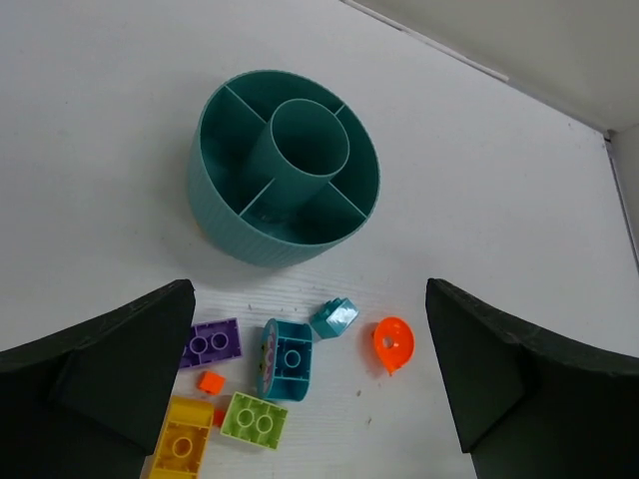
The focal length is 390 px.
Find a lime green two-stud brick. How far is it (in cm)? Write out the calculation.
Position in the image: (256, 419)
Endpoints: (226, 412), (281, 430)
Size in the image = √((281 − 226)² + (430 − 412)²) = 58 px
Physical size ≈ 4.6 cm
Depth = focal length × physical size / size in the image = 390 × 4.6 / 58 = 30.9 cm
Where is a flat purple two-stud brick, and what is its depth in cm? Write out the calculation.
Position in the image: (211, 345)
Endpoints: (205, 323), (211, 363)
Size in the image = √((211 − 205)² + (363 − 323)²) = 40 px
Physical size ≈ 3.1 cm
Depth = focal length × physical size / size in the image = 390 × 3.1 / 40 = 30.2 cm
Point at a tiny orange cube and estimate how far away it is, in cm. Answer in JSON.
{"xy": [209, 379], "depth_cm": 29.6}
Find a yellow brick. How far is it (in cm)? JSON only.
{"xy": [183, 440], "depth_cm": 27.4}
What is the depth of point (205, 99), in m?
0.381
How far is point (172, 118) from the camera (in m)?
0.360
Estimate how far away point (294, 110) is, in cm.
28.6
